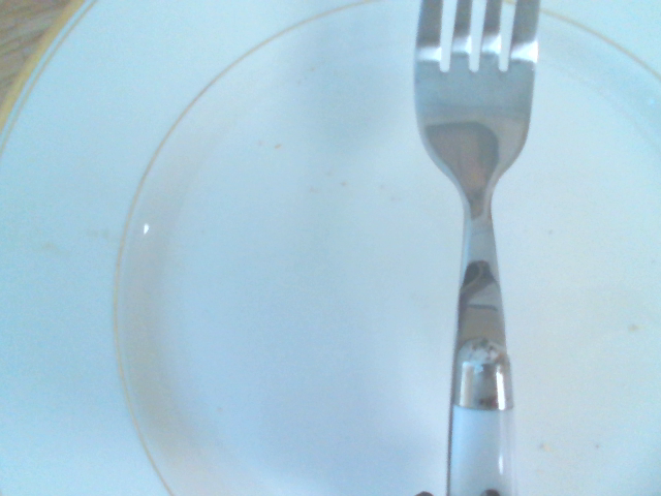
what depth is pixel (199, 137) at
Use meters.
around 0.187 m

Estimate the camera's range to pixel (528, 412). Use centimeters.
around 17.2 cm

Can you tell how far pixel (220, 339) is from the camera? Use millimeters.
around 183 mm

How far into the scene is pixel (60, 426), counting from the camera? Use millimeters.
around 173 mm

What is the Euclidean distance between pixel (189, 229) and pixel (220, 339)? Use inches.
around 1.3 in

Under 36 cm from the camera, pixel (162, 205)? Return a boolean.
true

